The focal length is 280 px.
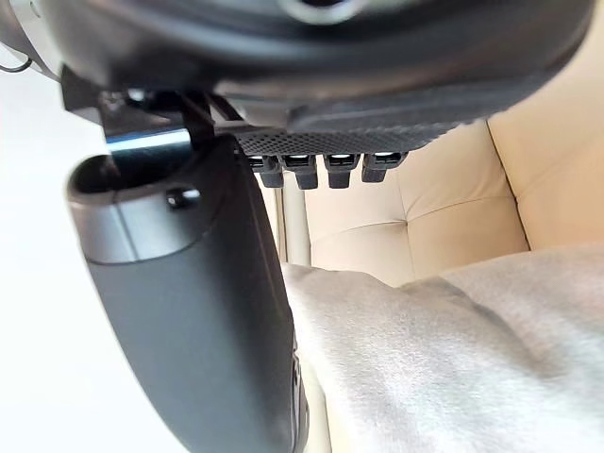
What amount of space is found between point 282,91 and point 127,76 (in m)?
0.03

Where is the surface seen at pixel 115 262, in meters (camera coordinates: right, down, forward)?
(-0.033, 0.006, 0.049)

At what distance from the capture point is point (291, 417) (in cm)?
7.8

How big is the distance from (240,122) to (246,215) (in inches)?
0.96

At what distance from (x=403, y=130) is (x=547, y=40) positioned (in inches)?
1.20

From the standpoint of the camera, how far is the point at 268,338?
2.61 inches

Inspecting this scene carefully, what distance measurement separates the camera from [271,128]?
0.236ft

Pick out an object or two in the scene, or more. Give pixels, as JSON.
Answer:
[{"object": "cushion", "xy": [452, 359]}]

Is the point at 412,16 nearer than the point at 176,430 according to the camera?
Yes

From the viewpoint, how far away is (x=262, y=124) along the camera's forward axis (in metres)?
0.06

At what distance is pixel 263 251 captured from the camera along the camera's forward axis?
6.7 centimetres

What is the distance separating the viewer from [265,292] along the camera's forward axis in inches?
2.60

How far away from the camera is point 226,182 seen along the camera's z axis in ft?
0.18

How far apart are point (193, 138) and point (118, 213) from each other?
18mm

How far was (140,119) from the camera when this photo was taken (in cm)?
5.0

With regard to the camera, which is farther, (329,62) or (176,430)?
(176,430)

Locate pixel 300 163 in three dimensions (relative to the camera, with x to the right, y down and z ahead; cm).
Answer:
(-0.3, -2.6, 11.1)

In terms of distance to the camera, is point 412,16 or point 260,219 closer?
point 412,16
